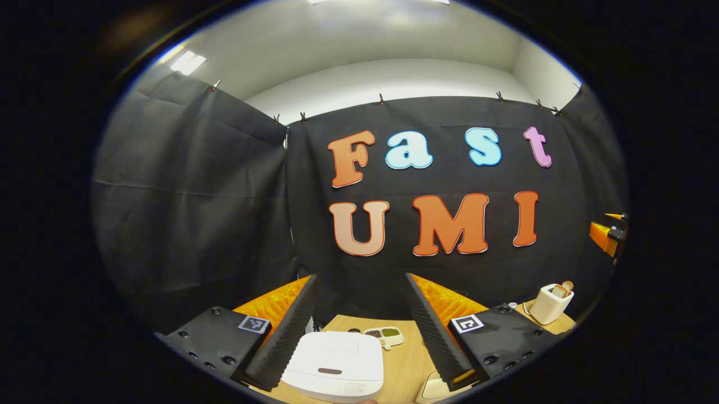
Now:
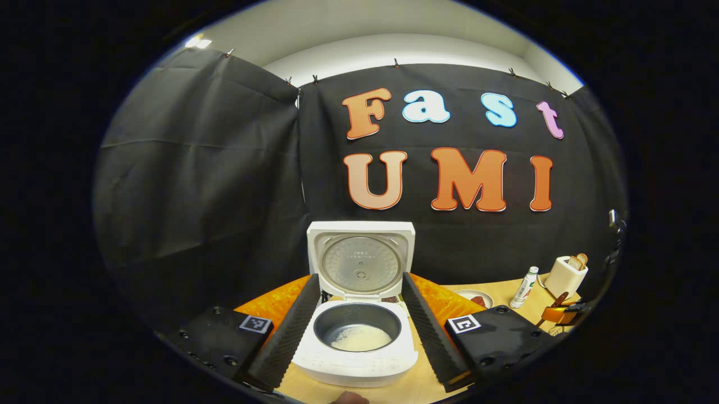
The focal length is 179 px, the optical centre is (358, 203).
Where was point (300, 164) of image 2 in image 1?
[288, 208]
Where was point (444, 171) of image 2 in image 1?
[425, 220]
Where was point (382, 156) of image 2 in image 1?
[365, 206]
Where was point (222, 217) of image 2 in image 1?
[216, 262]
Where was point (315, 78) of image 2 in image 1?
[303, 116]
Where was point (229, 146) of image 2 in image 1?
[219, 194]
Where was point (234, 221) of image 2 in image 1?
[227, 265]
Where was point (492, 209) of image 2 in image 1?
[473, 250]
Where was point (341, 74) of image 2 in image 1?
[328, 113]
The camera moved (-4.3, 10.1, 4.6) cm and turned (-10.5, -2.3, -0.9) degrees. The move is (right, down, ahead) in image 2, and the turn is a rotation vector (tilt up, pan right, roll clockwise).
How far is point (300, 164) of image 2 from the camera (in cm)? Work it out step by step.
Match in image 1: (288, 208)
Lens distortion: too large to triangulate
Estimated depth ≈ 105.4 cm
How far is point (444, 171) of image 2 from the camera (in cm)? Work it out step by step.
Match in image 1: (425, 220)
Lens distortion: too large to triangulate
Estimated depth ≈ 71.1 cm
